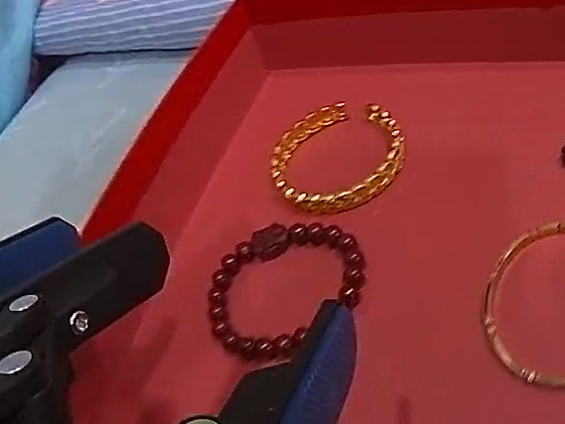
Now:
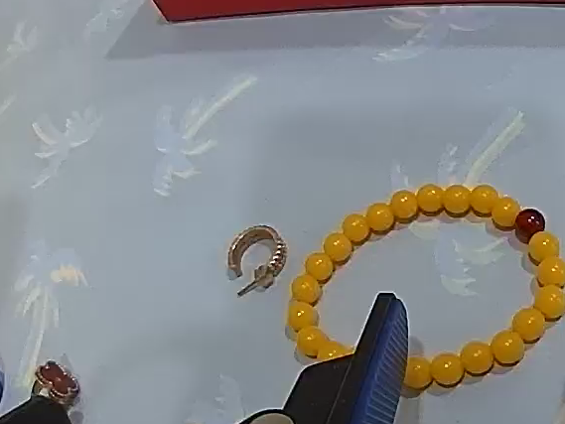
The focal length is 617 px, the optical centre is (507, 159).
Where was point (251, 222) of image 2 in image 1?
out of view
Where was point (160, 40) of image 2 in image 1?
out of view
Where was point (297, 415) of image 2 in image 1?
on the gripper
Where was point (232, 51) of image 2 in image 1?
out of view
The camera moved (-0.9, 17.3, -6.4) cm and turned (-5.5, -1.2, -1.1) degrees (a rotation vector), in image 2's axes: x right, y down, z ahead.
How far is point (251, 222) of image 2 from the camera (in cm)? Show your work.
Same point in image 1: out of view, so can't triangulate
Estimated depth ~ 17.3 cm
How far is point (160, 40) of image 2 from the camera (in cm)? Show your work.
Same point in image 1: out of view, so can't triangulate
Estimated depth ~ 23.9 cm
